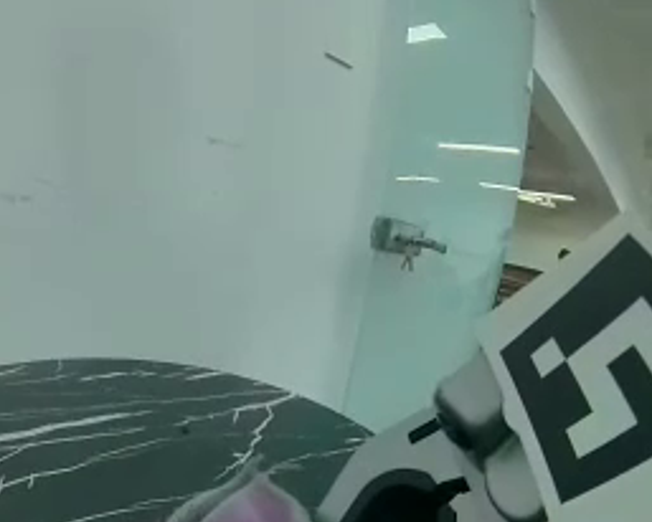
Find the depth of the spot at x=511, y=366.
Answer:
10.8cm
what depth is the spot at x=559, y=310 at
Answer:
10.3cm
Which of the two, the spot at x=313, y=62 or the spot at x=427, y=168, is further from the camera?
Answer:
the spot at x=427, y=168
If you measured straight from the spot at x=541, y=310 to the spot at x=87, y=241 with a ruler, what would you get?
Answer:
70.3cm
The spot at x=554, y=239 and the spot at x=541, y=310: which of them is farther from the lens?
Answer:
the spot at x=554, y=239
